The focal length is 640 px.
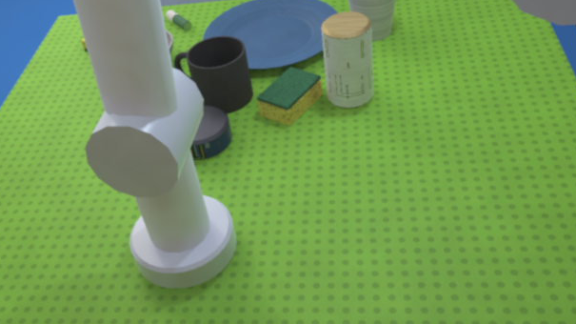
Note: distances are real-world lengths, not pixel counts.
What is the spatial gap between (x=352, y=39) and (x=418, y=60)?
187 mm

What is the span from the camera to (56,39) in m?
1.187

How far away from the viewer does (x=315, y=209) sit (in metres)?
0.784

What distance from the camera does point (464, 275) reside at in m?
0.689

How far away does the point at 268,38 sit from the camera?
1.087 meters

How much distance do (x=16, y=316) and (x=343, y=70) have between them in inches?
20.27

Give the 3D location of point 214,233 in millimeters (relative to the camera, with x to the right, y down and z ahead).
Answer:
(-83, 82, 723)

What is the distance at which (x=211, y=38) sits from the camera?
3.140 ft

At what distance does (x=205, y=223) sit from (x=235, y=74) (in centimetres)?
27.9

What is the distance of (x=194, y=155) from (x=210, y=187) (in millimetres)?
59

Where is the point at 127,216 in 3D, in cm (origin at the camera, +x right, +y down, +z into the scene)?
(-20.6, 7.0, 80.9)

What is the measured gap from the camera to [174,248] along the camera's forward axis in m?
0.703

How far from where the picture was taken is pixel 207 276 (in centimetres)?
71.0

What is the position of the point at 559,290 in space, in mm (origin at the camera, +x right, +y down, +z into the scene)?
(270, 128, 665)

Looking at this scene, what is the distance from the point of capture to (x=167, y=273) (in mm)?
693

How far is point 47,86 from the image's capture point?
1067 millimetres
